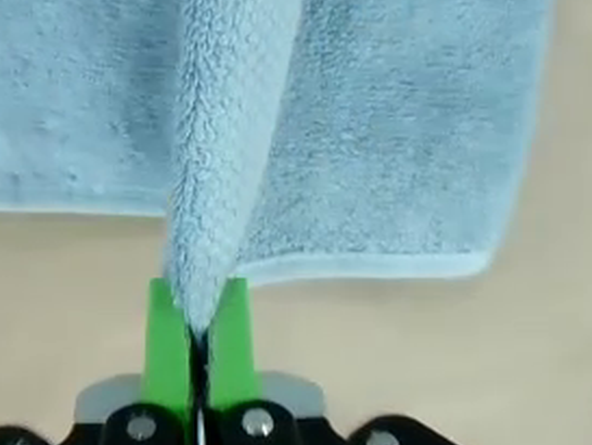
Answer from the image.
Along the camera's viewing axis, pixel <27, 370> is 21.4cm out.
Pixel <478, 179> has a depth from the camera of 23.8cm.
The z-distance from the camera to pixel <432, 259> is 24.6cm.
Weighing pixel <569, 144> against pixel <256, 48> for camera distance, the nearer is pixel <256, 48>.
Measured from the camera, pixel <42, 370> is 21.5cm away.
